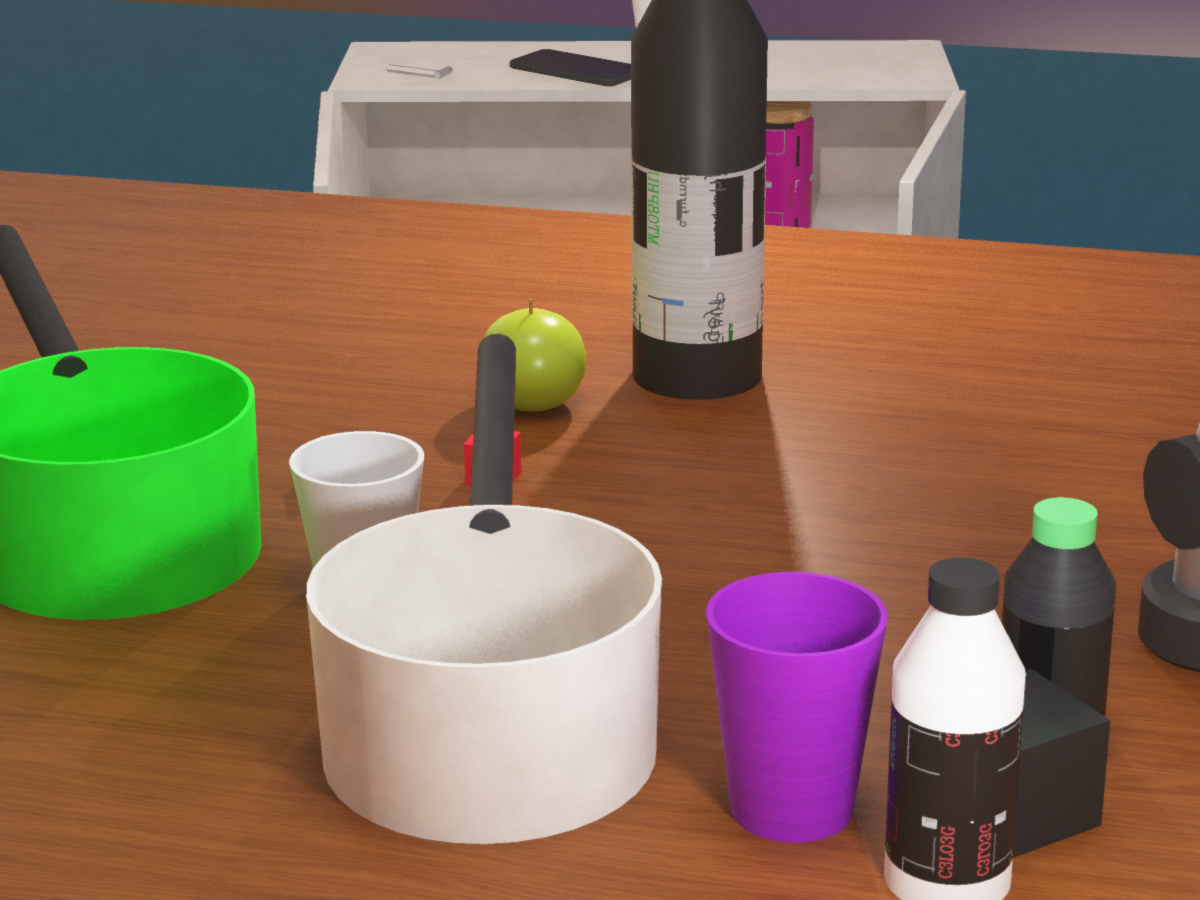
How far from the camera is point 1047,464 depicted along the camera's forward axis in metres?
1.507

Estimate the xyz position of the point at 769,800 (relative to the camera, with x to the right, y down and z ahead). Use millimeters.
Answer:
(78, 161, 1113)

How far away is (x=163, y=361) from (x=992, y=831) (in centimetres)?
62.0

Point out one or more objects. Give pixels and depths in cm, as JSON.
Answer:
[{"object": "pot", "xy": [124, 507], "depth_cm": 130.6}, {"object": "bottle", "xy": [1063, 602], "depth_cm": 115.3}]

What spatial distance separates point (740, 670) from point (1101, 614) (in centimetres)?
19.4

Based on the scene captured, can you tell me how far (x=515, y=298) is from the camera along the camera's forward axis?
70.36 inches

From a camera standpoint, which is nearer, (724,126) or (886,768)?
(886,768)

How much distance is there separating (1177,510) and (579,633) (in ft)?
1.031

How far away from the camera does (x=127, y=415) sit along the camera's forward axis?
57.44 inches

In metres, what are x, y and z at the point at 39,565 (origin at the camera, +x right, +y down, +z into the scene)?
(-0.306, 0.063, 1.322)

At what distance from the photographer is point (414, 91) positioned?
2649 millimetres

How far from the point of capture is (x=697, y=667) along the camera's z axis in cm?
127.5

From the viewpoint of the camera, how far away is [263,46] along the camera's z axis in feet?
19.039

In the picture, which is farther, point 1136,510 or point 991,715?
point 1136,510

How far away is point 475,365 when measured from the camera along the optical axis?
166.7cm

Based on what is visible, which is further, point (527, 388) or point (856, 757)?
point (527, 388)

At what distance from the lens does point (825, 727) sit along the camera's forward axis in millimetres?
1091

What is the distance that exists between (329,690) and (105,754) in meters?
0.141
